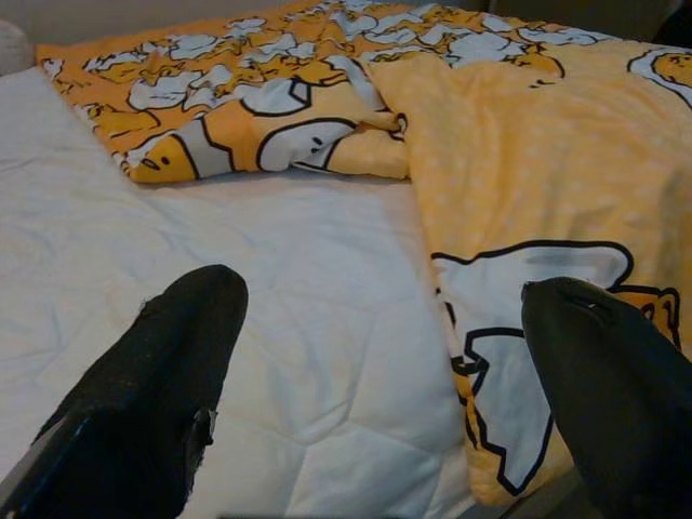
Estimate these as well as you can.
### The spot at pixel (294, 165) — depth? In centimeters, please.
51.3

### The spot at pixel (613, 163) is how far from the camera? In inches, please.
15.6

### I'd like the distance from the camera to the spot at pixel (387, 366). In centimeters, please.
33.9

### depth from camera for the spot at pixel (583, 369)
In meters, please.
0.077

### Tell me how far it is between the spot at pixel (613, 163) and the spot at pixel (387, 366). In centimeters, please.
27.6

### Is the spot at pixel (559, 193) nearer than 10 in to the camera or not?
No

